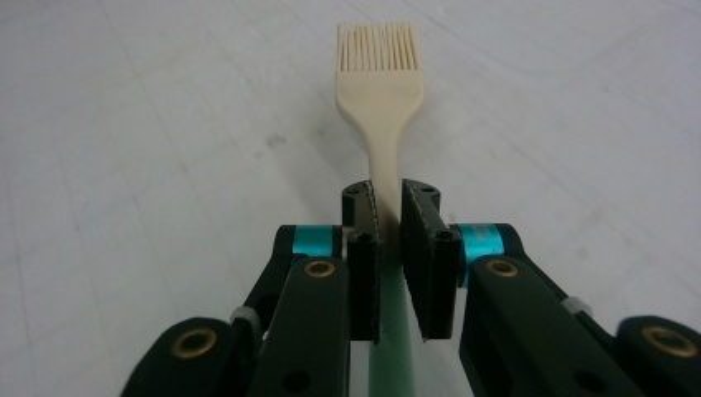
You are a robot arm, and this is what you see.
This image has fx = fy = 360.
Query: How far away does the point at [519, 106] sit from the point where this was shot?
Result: around 160 millimetres
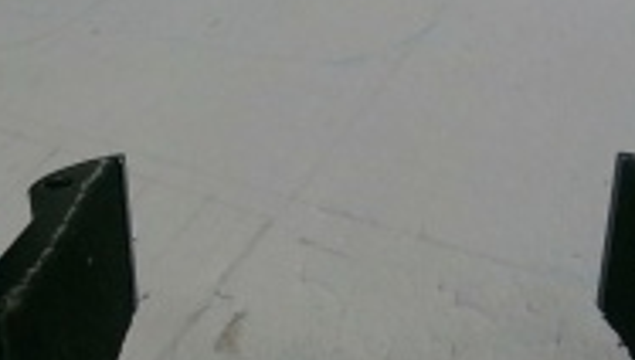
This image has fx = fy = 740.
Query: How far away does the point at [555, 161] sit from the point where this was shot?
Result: around 177 millimetres
